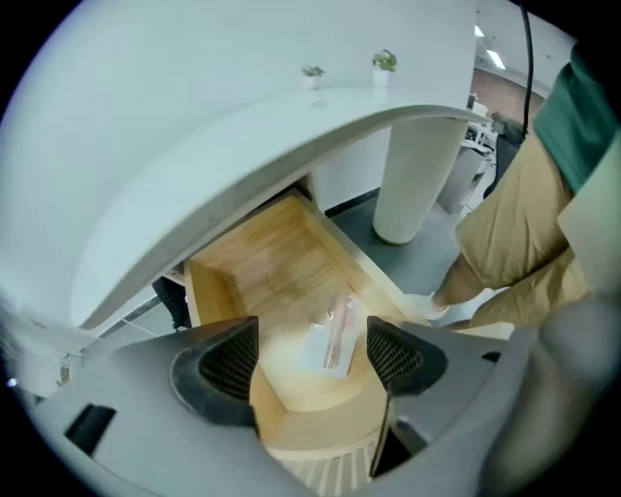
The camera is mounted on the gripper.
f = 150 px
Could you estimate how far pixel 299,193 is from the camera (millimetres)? 223 millimeters
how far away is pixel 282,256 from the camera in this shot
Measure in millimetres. 275 millimeters
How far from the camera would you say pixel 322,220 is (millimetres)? 189 millimeters
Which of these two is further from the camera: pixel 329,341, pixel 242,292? pixel 242,292
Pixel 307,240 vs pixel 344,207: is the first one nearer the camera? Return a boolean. true
